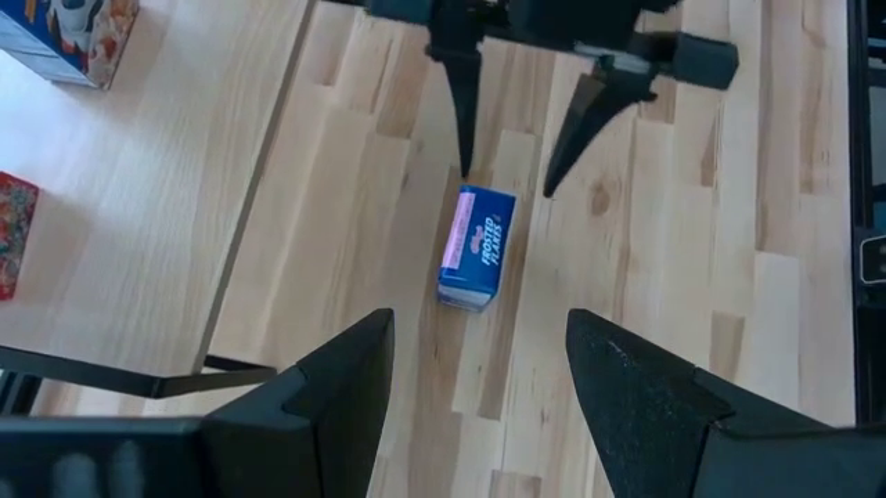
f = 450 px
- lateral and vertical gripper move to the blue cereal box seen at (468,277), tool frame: right: 0.4 cm, down: 6.2 cm
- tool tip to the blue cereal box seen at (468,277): 18.9 cm
